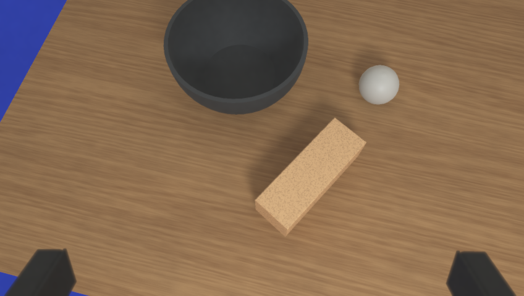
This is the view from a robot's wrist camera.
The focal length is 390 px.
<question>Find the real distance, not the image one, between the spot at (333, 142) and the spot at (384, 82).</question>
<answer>Approx. 90 mm.</answer>
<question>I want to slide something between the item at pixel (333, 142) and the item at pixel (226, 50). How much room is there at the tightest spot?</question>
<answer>Approx. 52 mm.</answer>
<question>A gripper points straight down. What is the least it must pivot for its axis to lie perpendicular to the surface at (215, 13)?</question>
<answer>Approx. 71 deg.</answer>
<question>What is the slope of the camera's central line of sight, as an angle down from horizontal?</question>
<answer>Approx. 68 deg.</answer>
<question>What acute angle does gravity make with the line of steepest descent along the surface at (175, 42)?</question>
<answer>Approx. 9 deg.</answer>
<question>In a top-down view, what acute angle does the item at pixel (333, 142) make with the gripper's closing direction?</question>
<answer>Approx. 47 deg.</answer>
